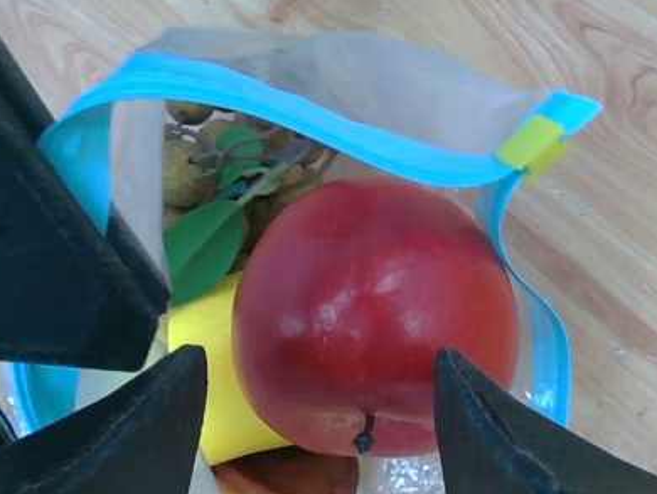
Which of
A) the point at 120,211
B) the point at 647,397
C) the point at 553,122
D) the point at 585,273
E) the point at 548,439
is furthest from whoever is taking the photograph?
the point at 585,273

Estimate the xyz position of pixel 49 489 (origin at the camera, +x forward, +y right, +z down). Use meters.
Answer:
(0.072, -0.031, 0.027)

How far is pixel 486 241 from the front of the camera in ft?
0.549

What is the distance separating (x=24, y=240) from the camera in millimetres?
103

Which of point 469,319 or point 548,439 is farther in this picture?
point 469,319

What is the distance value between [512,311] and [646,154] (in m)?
0.197

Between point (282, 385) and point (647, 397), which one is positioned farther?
point (647, 397)

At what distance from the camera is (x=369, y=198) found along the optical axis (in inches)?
6.47

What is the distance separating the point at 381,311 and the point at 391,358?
0.011 meters

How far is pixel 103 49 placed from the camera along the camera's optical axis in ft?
1.411

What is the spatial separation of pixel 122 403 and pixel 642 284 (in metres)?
0.266

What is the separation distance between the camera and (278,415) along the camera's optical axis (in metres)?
0.162

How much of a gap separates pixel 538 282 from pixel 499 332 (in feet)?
0.539

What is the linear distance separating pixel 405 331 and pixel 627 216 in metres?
0.211

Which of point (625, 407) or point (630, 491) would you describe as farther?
point (625, 407)

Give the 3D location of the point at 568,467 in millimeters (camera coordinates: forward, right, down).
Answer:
(80, 30, 28)

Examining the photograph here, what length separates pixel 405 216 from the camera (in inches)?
6.25

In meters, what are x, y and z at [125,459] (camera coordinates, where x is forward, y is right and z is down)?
(0.094, -0.029, 0.031)

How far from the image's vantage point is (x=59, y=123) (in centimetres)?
10.2

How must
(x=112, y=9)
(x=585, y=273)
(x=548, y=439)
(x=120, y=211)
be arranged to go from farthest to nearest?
(x=112, y=9) > (x=585, y=273) > (x=120, y=211) > (x=548, y=439)

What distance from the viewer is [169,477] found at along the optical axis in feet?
0.382

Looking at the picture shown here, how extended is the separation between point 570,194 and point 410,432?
0.671ft

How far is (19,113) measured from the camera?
0.101 m
